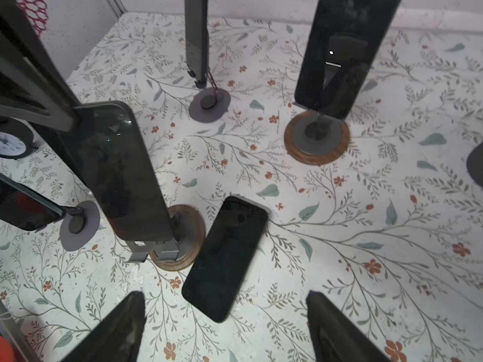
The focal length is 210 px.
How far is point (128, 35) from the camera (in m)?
0.608
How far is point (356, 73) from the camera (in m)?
0.221
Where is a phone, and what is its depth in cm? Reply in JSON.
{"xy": [213, 282], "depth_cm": 27.8}
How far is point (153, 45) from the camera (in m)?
0.551
